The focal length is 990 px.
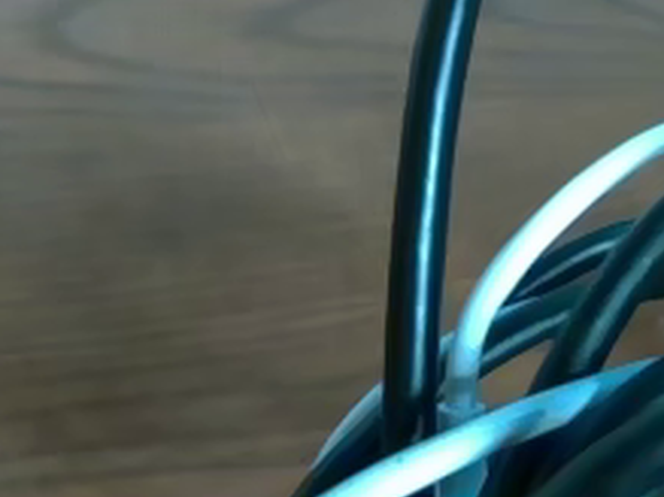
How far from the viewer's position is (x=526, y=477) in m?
0.09

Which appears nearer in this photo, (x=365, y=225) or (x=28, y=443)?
(x=28, y=443)

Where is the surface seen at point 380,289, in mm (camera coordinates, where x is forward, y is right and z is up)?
(439, 23, -18)

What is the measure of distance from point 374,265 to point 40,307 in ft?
0.46

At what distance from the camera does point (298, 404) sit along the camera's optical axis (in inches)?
15.78

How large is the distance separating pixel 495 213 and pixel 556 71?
118mm

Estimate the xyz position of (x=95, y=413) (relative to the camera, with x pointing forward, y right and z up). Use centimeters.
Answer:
(37.8, -8.5, -6.1)

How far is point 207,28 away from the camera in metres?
0.49

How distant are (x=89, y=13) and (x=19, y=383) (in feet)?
0.62

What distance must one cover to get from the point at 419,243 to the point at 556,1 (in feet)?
1.71

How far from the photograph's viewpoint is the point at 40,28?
464 millimetres

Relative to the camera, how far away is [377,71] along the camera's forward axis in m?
0.51

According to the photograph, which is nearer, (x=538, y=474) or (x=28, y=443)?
(x=538, y=474)

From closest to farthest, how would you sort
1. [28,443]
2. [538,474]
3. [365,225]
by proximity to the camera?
1. [538,474]
2. [28,443]
3. [365,225]

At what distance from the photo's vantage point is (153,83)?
465 millimetres

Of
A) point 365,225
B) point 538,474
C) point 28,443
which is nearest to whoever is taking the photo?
point 538,474

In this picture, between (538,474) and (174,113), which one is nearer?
(538,474)

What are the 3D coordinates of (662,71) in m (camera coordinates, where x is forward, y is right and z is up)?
(0.575, 0.201, 0.107)

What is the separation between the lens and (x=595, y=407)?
8.9cm

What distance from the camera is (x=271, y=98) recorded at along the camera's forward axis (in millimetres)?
480

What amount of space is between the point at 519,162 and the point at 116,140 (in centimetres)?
19.9

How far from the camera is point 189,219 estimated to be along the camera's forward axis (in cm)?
43.2

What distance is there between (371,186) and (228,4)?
0.403 feet
